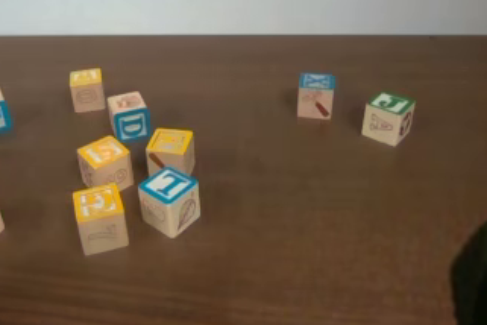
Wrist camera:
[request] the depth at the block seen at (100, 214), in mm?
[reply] The block seen at (100, 214) sits about 311 millimetres away.
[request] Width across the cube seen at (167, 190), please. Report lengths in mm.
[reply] It's about 47 millimetres across.
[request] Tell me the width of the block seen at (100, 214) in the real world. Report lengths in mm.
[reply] 28 millimetres or so.
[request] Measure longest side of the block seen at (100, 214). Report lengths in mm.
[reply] It's 42 millimetres long.
